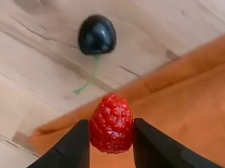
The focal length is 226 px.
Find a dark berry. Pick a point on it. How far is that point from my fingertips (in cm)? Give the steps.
Where the fingertips would meet: at (114, 128), depth ~ 10.9 cm
Dark berry: at (97, 34), depth ~ 13.1 cm
Forward = object depth - fingertip depth = 13.1 - 10.9 = 2.2 cm
Right of the fingertips ~ -0.8 cm
Down from the fingertips ~ -5.1 cm
Total distance = sqrt(forward**2 + right**2 + down**2) = sqrt(2.2**2 + (-0.8)**2 + (-5.1)**2) = 5.6 cm
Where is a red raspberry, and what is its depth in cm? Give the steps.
Location: (111, 124)
Opposite edges: (111, 94), (111, 153)
Span in pixels = 153 - 94 = 59 px
Actual span ~ 2.7 cm
Depth = focal length * actual span / span in pixels = 226 * 2.7 / 59 = 10.3 cm
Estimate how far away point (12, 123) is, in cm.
18.2
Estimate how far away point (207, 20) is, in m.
0.140
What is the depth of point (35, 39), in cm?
15.3
